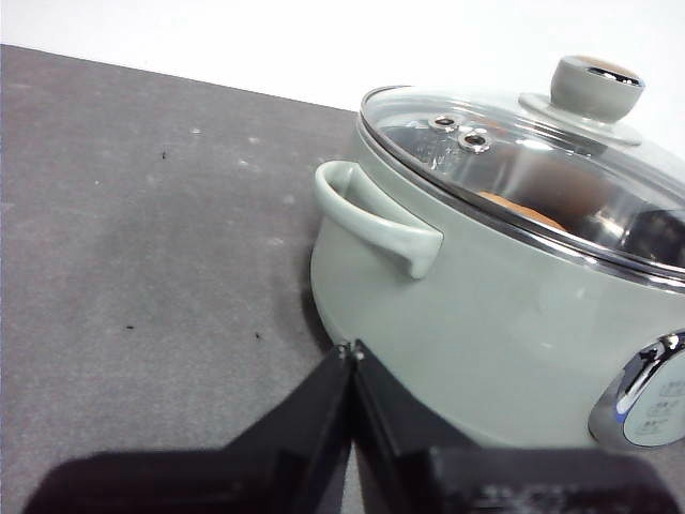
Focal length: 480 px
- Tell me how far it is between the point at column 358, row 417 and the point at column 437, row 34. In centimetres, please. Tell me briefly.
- 77.0cm
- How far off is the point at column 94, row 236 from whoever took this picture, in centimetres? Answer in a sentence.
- The point at column 94, row 236 sits about 33.7cm away.
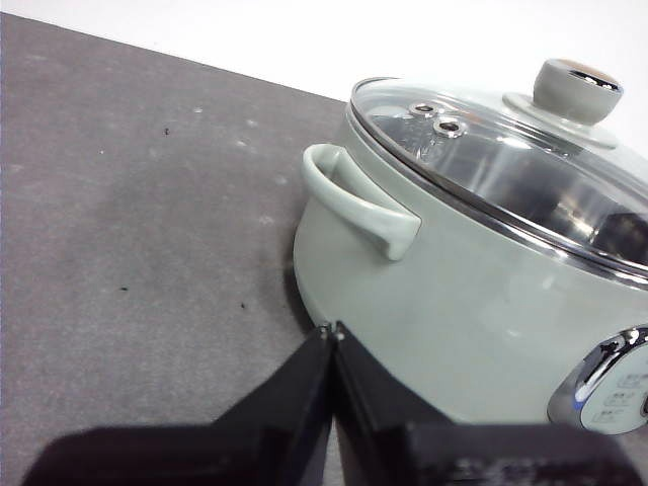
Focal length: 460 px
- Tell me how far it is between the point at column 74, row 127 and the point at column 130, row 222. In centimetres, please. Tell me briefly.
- 15.4cm
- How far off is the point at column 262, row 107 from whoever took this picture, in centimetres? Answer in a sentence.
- The point at column 262, row 107 sits about 62.6cm away.
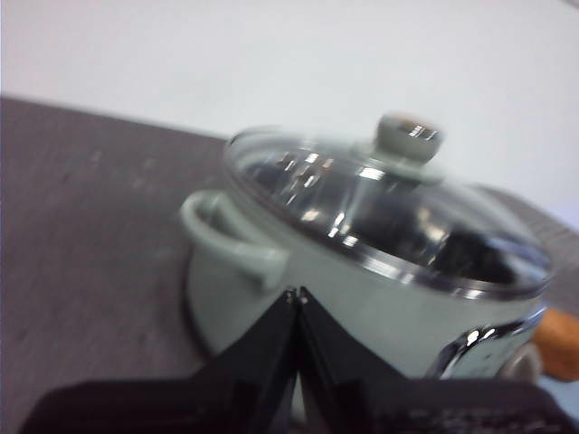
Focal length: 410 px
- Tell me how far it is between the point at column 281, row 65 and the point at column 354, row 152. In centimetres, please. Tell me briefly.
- 52.7cm
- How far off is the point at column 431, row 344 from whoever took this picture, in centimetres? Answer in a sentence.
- The point at column 431, row 344 sits about 21.4cm away.
